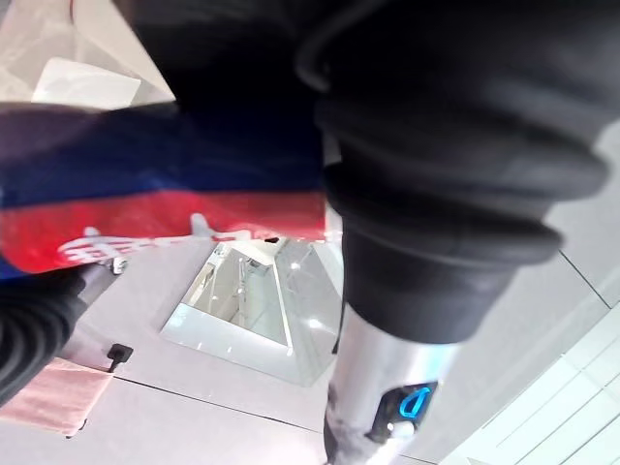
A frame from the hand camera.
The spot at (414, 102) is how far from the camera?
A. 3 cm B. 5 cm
B. 5 cm
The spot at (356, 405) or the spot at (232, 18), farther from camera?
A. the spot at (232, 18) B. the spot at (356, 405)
B. the spot at (356, 405)
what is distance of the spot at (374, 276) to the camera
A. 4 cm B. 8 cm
B. 8 cm
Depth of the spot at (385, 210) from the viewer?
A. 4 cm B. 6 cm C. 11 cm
B. 6 cm
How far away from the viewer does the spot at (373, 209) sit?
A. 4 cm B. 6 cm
B. 6 cm
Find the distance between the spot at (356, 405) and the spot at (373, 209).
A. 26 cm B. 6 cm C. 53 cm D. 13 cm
D. 13 cm
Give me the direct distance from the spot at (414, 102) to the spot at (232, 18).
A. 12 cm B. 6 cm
B. 6 cm
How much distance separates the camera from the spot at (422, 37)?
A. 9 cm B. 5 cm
B. 5 cm
